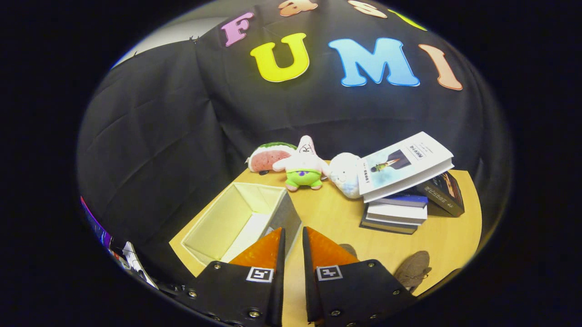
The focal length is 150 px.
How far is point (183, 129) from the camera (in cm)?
77.1
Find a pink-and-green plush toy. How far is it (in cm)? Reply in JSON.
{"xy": [303, 166], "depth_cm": 51.9}
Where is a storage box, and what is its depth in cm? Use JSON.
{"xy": [251, 209], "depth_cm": 49.2}
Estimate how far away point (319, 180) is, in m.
0.548
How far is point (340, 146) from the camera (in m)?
0.722
